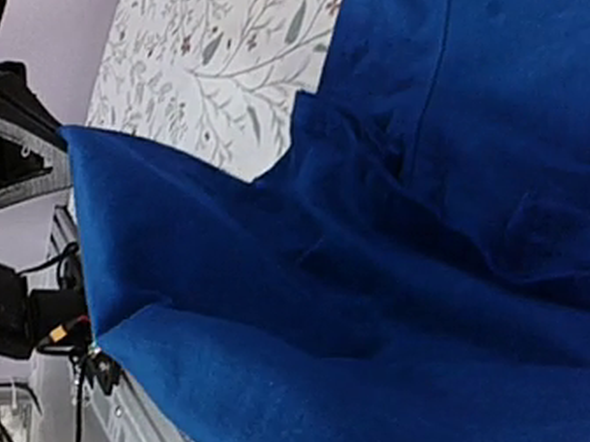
Query: How far is the spot at pixel 559,297 from where the picture was taken? No need to be exact. Reply in plain English.
Result: Measured from the camera, the spot at pixel 559,297 is 0.20 m away.
Query: How far is the spot at pixel 552,307 from where the picture was taken? No need to be exact. Reply in plain English.
Result: Measured from the camera, the spot at pixel 552,307 is 0.20 m away.
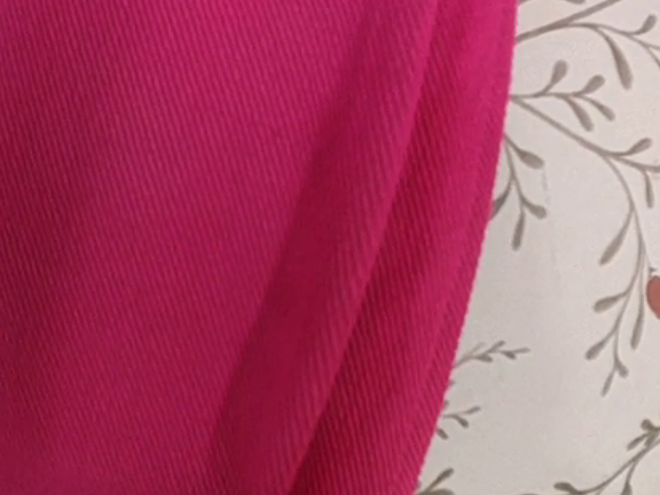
Query: How far is the spot at pixel 119,249 from where the picture was taken? No need to be exact. Reply in plain English.
Result: Measured from the camera, the spot at pixel 119,249 is 0.10 m away.
Query: How far is the spot at pixel 100,214 from where the picture was taken? No need to be exact. Reply in plain English.
Result: Measured from the camera, the spot at pixel 100,214 is 0.10 m away.
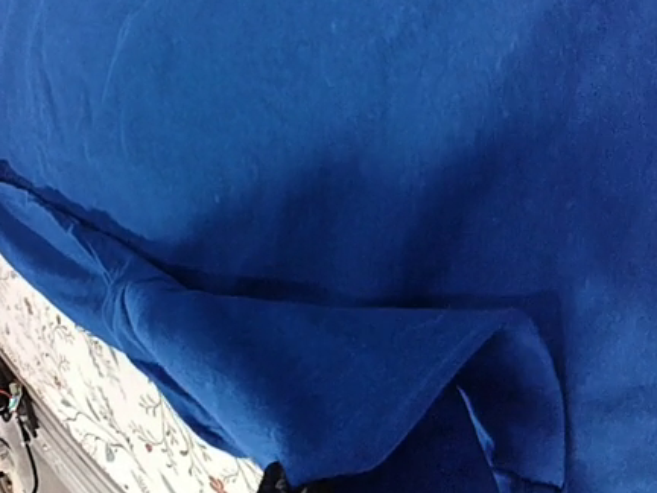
Query: How far is the spot at pixel 47,382 from where the picture was taken? No need to be exact. Reply in plain English.
Result: Measured from the camera, the spot at pixel 47,382 is 0.46 m away.
Query: How far is the spot at pixel 460,2 from where the picture was taken? No need to be exact. Reply in plain English.
Result: Measured from the camera, the spot at pixel 460,2 is 0.12 m away.
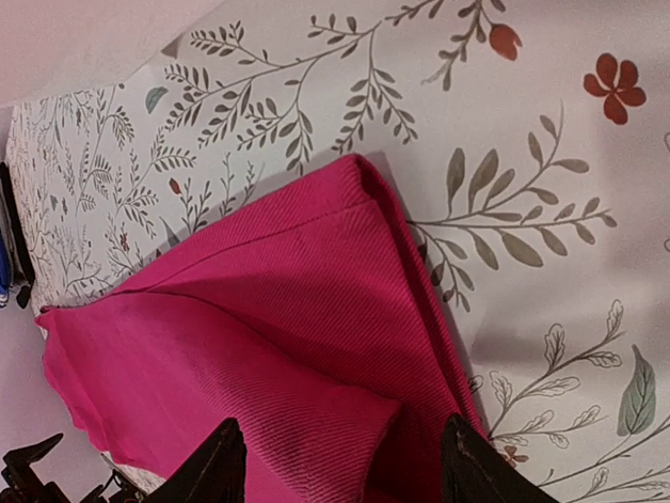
Query: How far is the spot at pixel 430,303 from where the picture was taken? No need to be exact. Reply in plain English.
Result: Measured from the camera, the spot at pixel 430,303 is 0.11 m away.
Query: How far is the spot at pixel 211,229 from where the picture was taken? No need to be exact. Reply in plain English.
Result: Measured from the camera, the spot at pixel 211,229 is 0.14 m away.
